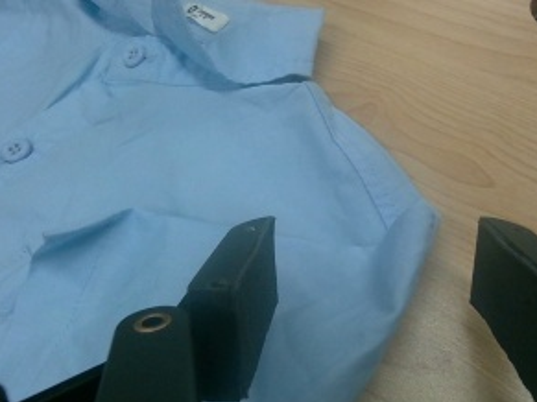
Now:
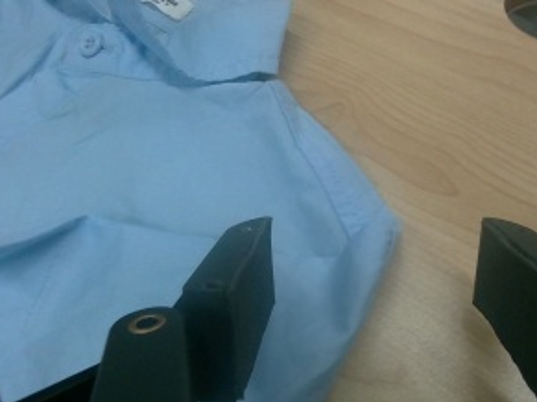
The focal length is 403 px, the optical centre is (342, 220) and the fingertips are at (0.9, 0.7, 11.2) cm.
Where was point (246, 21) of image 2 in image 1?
[280, 29]
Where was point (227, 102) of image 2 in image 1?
[265, 102]
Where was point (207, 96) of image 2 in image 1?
[245, 98]
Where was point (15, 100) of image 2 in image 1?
[63, 108]
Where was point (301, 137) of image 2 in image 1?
[338, 133]
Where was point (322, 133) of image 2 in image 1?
[357, 130]
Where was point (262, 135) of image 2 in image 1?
[299, 132]
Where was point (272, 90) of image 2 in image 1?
[308, 90]
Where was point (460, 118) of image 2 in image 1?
[492, 114]
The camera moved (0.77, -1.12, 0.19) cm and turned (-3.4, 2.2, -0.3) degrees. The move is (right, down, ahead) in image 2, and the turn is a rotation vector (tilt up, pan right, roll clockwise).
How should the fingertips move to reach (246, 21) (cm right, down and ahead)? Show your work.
In image 1: (280, 29)
Lens distortion: small
With the camera's turn undone = (280, 29) rotated by (3.4, -2.2, 0.3) degrees = (263, -3)
Disparity in y = -3 - 21 = -24 px
Pixels from centre = -3 - 220 = -223 px
Depth = (focal length * move down - pixels from centre * move ahead) / disparity = (403 * (-1.12) - (-223) * 0.19) / (-24) = (-451.36 - (-42.37)) / (-24) = -408.99 / (-24) = 17.0 cm
Right of the camera = (x - centre x) * depth / focal length = (246 - 342) * 17.0 / 403 = -4.0 cm
Down from the camera = (y - centre y) * depth / focal length = (21 - 220) * 17.0 / 403 = -8.4 cm
From the fingertips = (right, down, depth) - fingertips = (-4.0, -8.4, 17.0) - (0.9, 0.7, 11.2) = (-4.9, -9.1, 5.8) cm
Between the fingers? no
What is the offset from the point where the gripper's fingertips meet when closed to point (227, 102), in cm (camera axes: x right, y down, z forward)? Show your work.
In image 1: (265, 102)
Lens distortion: small
With the camera's turn undone = (265, 102) rotated by (3.4, -2.2, 0.3) degrees = (248, 74)
Disparity in y = 74 - 102 = -28 px
Pixels from centre = 74 - 220 = -146 px
Depth = (focal length * move down - pixels from centre * move ahead) / disparity = (403 * (-1.12) - (-146) * 0.19) / (-28) = (-451.36 - (-27.74)) / (-28) = -423.62 / (-28) = 15.1 cm
Right of the camera = (x - centre x) * depth / focal length = (227 - 342) * 15.1 / 403 = -4.3 cm
Down from the camera = (y - centre y) * depth / focal length = (102 - 220) * 15.1 / 403 = -4.4 cm
From the fingertips = (right, down, depth) - fingertips = (-4.3, -4.4, 15.1) - (0.9, 0.7, 11.2) = (-5.2, -5.1, 3.9) cm
Between the fingers? no
